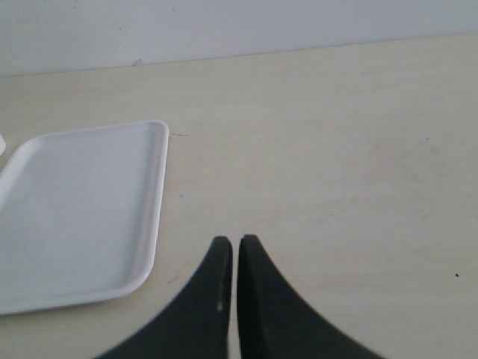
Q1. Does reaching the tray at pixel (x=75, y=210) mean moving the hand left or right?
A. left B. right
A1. A

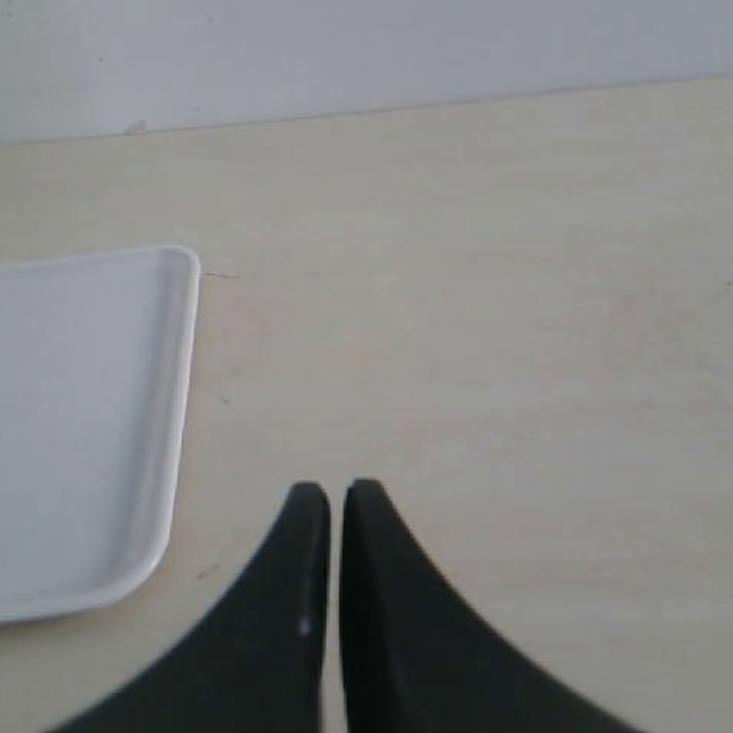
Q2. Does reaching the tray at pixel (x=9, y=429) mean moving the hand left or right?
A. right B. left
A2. B

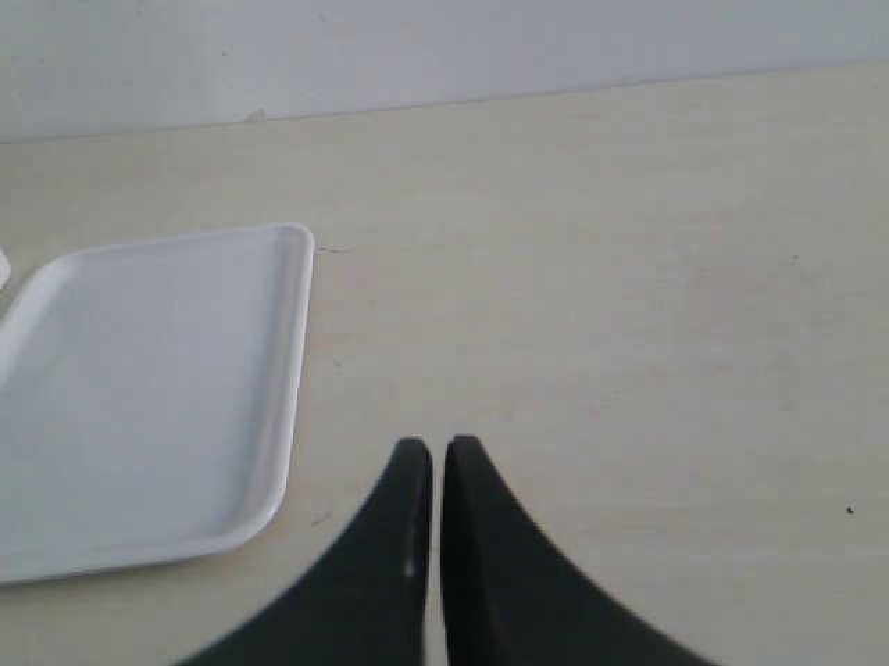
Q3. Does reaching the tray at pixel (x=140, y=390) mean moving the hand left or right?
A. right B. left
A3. B

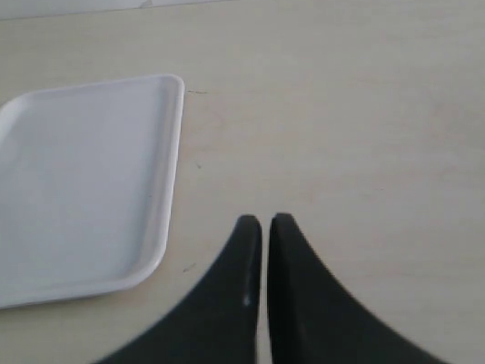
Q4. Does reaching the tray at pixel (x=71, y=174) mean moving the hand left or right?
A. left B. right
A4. A

